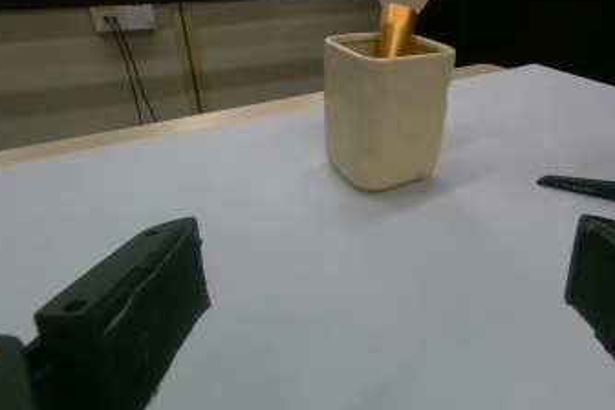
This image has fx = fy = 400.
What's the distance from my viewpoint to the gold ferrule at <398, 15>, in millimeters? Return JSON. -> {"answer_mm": 315}
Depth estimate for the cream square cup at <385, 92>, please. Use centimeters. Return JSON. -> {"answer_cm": 27.3}
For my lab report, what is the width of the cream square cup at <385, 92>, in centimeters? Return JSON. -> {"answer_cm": 9.6}
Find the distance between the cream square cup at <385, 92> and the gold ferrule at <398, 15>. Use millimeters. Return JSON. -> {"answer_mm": 86}
